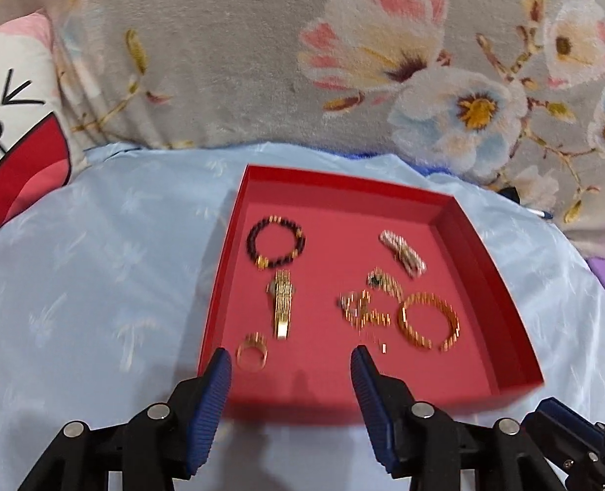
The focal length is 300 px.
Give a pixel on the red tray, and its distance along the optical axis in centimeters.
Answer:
[477,245], 27.6 centimeters

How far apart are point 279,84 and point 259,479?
0.418 metres

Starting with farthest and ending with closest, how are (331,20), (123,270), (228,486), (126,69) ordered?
(126,69)
(331,20)
(123,270)
(228,486)

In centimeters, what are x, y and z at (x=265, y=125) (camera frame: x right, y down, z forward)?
(-5.1, -17.4, 41.2)

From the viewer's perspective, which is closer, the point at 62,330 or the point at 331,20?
the point at 62,330

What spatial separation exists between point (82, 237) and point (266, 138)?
11.33 inches

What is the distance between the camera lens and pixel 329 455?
0.152 m

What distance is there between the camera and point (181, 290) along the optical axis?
0.761 ft

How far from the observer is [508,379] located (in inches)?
7.64

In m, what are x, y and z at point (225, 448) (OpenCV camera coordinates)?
(-0.045, 0.120, 0.146)

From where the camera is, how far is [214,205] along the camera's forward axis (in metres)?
0.320

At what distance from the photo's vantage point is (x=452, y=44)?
0.291 meters

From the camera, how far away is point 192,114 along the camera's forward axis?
385 mm

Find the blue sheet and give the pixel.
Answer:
(58,309)

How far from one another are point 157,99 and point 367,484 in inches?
19.17

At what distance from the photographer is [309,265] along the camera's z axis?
27.6 centimetres

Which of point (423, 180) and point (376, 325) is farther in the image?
point (423, 180)

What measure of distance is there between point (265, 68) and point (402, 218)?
257 mm

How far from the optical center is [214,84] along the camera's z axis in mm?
355
